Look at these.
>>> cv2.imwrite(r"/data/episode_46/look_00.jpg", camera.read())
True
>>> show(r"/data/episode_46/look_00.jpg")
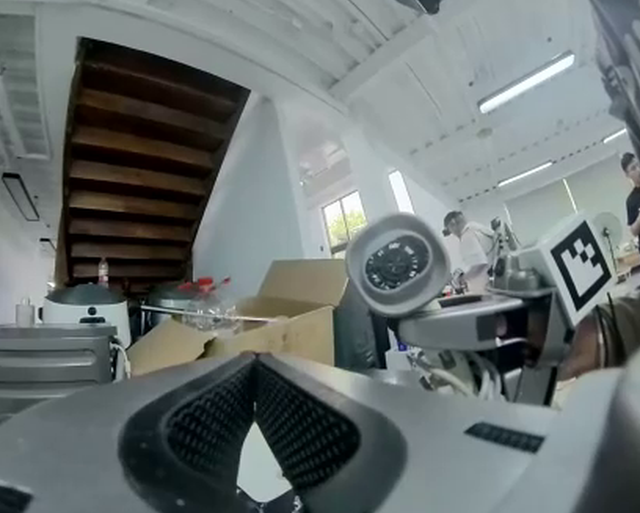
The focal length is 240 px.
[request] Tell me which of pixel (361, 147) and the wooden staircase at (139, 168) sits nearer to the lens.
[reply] wooden staircase at (139, 168)
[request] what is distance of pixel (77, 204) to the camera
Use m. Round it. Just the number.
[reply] 1.2
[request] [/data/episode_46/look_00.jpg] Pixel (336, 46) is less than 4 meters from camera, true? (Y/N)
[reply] Y
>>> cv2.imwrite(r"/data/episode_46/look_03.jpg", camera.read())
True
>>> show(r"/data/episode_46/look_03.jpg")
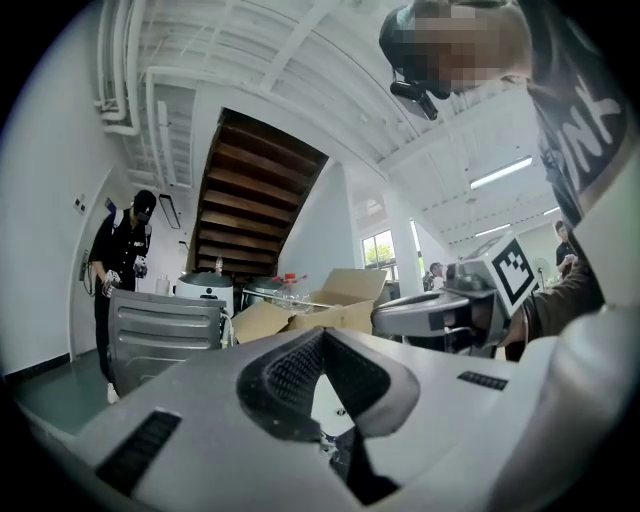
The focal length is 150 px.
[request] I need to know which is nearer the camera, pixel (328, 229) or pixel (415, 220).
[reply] pixel (328, 229)
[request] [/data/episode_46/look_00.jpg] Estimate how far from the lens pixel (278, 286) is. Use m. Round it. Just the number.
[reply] 1.4
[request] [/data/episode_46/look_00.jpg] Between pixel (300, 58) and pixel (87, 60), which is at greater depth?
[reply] pixel (300, 58)
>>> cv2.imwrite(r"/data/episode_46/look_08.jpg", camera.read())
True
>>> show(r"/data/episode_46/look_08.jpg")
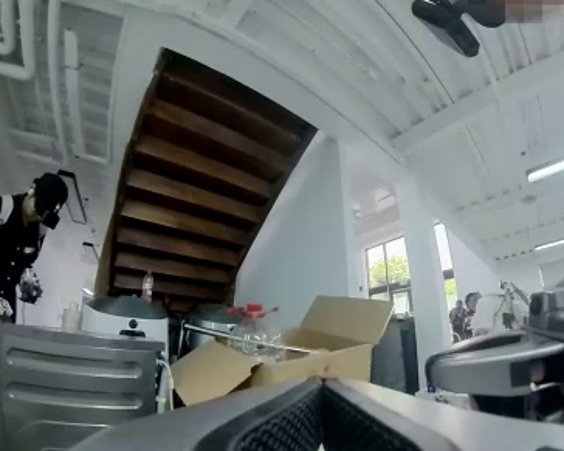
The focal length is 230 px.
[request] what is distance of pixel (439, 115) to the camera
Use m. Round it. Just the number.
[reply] 1.7
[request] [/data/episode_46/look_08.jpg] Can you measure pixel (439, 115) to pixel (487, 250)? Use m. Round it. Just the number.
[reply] 4.2
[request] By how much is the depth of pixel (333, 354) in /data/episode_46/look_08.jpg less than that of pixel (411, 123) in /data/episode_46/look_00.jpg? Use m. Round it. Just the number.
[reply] 1.9
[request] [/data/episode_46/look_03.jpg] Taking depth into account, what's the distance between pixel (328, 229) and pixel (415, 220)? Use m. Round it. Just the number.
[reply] 2.4
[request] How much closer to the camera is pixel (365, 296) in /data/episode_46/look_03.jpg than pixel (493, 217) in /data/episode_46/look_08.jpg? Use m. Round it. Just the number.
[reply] 1.9
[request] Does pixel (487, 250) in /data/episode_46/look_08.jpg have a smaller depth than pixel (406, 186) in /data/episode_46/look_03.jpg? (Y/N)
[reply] N
